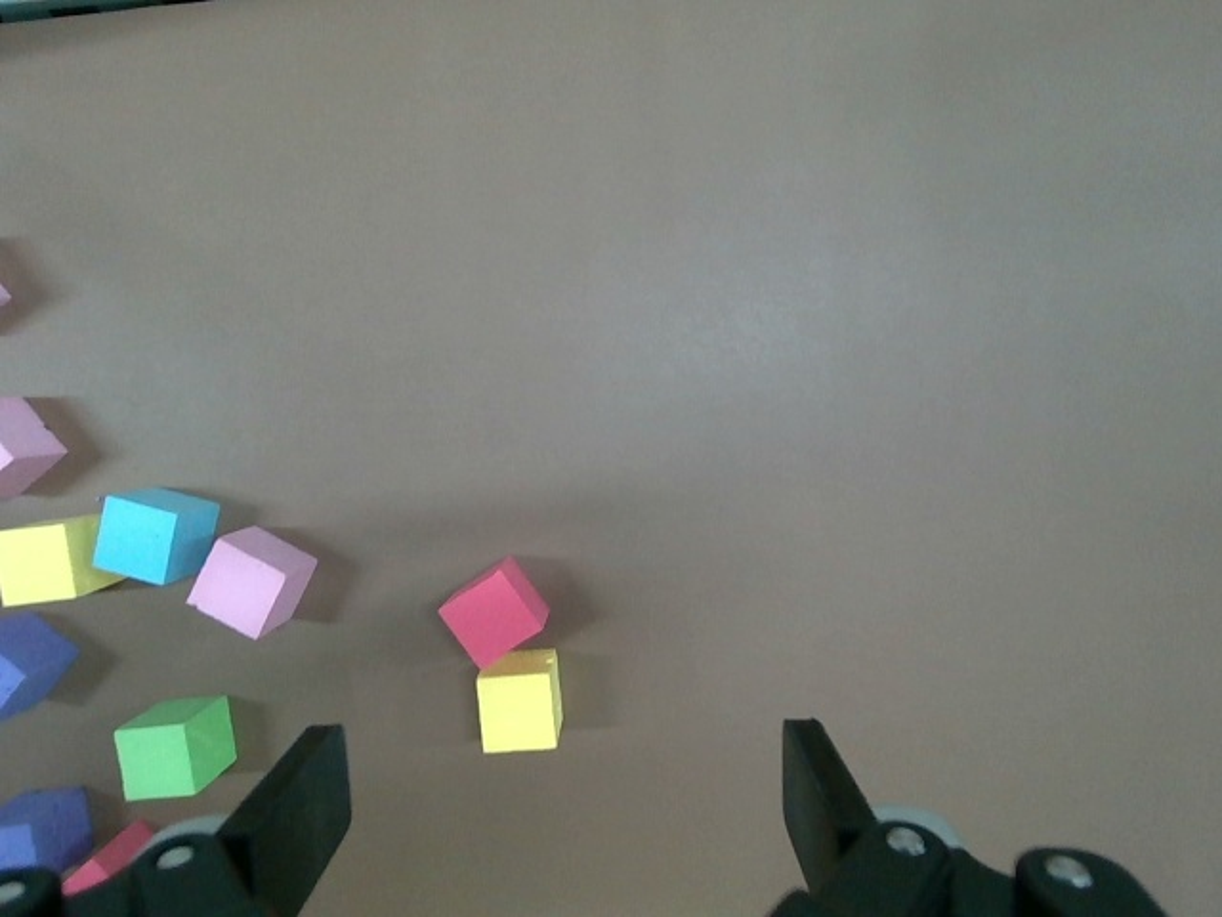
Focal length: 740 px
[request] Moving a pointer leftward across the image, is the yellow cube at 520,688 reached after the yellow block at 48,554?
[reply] No.
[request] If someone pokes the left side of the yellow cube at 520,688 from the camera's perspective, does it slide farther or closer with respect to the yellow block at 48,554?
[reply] Farther.
